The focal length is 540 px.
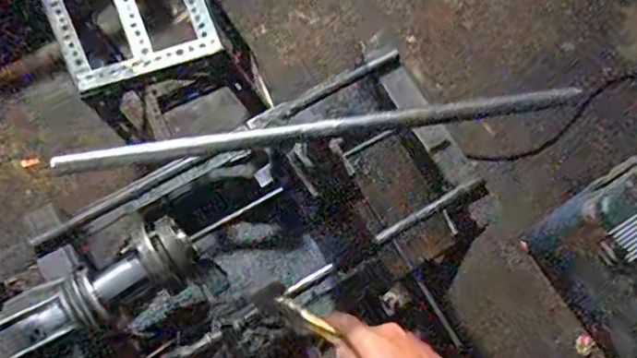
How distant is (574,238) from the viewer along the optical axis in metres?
0.643

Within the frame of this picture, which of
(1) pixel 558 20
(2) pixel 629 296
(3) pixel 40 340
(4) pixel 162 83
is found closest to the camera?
(3) pixel 40 340

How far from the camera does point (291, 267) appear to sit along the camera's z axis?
74.0 cm

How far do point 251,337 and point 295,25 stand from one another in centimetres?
102.5

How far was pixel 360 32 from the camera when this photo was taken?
1.451 meters

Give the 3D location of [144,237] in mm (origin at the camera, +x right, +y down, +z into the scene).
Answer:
(-187, 63, 583)

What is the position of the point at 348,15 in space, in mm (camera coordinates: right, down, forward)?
(80, -435, 1440)

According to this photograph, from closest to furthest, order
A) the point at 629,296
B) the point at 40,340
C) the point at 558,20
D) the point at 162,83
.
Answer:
1. the point at 40,340
2. the point at 629,296
3. the point at 558,20
4. the point at 162,83

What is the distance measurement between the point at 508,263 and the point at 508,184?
0.358ft

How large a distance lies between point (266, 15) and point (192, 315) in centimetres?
104.7

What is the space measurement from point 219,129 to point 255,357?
2.806 feet

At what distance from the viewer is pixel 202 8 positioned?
949mm

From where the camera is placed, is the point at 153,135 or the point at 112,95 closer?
the point at 112,95

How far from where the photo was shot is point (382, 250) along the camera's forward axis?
72.3 cm

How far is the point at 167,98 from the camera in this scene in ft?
4.492

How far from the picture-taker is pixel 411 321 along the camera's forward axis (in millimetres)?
715

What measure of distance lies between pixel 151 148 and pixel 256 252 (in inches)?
11.55

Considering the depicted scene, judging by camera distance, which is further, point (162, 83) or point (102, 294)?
point (162, 83)

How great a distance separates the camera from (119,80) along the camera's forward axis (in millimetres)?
872

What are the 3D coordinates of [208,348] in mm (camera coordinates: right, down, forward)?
(-128, 197, 630)

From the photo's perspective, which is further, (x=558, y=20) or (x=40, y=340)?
(x=558, y=20)

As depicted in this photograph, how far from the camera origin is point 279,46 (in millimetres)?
1514

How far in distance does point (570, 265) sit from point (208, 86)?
969mm
